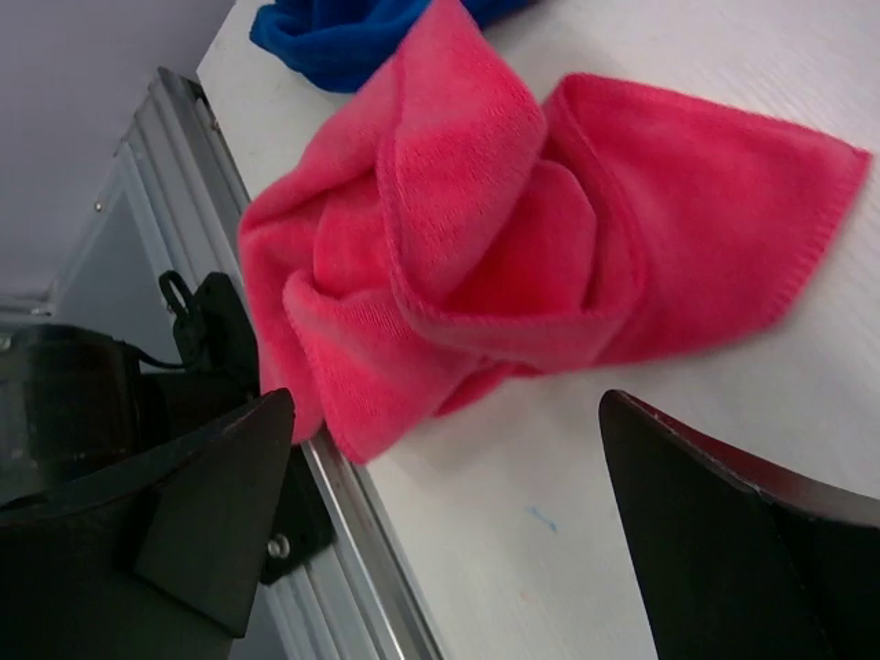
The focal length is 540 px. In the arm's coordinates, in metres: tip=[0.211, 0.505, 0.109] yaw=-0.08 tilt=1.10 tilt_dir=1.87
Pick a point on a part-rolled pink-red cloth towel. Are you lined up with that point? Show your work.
Part-rolled pink-red cloth towel: at (462, 234)
Going straight down, the gripper lands at: (577, 400)
Gap right in the image ~ 0.002 m
Gap up in the image ~ 0.048 m
Image right, in the arm's axes = (cos(yaw), sin(yaw)) = (cos(-0.08), sin(-0.08)) = (0.997, -0.080)
Image up, in the arm's axes = (-sin(yaw), cos(yaw)) = (0.080, 0.997)
Move = gap right * image right + gap up * image up = 0.002 * (0.997, -0.080) + 0.048 * (0.080, 0.997) = (0.006, 0.048) m
Goal = tip + move = (0.211, 0.505) + (0.006, 0.048) = (0.217, 0.553) m
Length of the move = sqrt(0.006**2 + 0.048**2) = 0.048 m
Lined up (within 0.02 m)? 0.048 >= 0.02, so no
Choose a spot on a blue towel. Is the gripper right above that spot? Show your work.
Blue towel: at (334, 41)
Going straight down, the gripper lands at: (577, 400)
Gap right in the image ~ -0.090 m
Gap up in the image ~ 0.164 m
Image right, in the arm's axes = (cos(yaw), sin(yaw)) = (cos(-0.08), sin(-0.08)) = (0.997, -0.080)
Image up, in the arm's axes = (-sin(yaw), cos(yaw)) = (0.080, 0.997)
Move = gap right * image right + gap up * image up = -0.090 * (0.997, -0.080) + 0.164 * (0.080, 0.997) = (-0.077, 0.171) m
Goal = tip + move = (0.211, 0.505) + (-0.077, 0.171) = (0.134, 0.676) m
Length of the move = sqrt((-0.077)**2 + 0.171**2) = 0.188 m
Lined up (within 0.02 m)? 0.188 >= 0.02, so no
